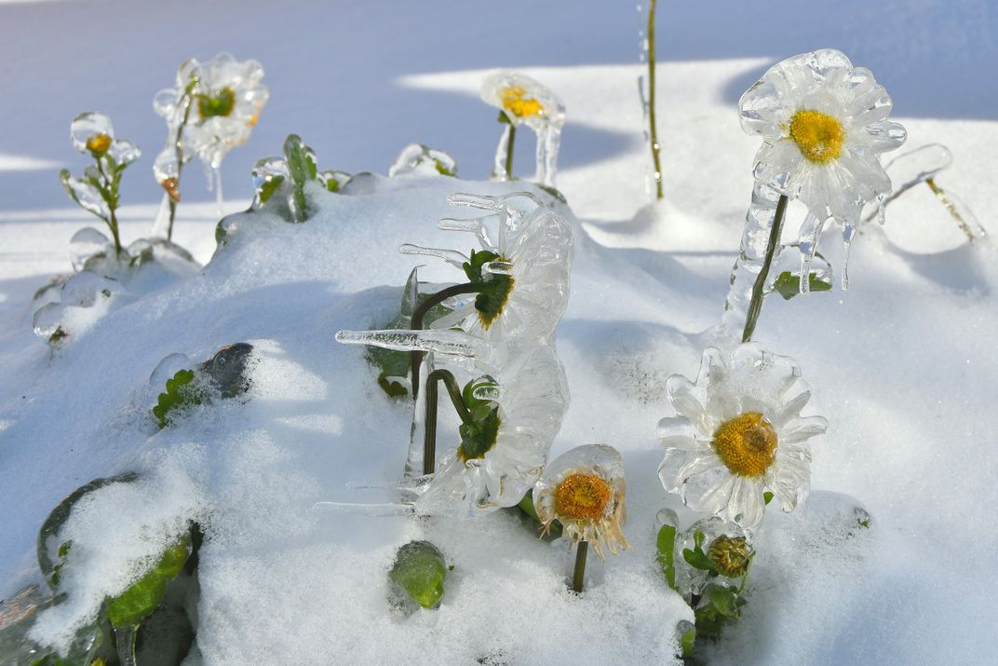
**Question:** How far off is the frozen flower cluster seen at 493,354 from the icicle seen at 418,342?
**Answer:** Around 0.021 metres

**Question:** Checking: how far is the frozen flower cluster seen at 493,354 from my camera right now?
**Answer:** Around 0.390 metres

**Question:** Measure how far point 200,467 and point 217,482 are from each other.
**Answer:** Around 0.007 metres

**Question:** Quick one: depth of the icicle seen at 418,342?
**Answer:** Around 0.383 metres

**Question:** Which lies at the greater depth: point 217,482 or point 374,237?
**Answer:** Point 374,237

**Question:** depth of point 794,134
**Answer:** Around 0.416 metres

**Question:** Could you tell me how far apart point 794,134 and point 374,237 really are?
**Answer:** Around 0.170 metres

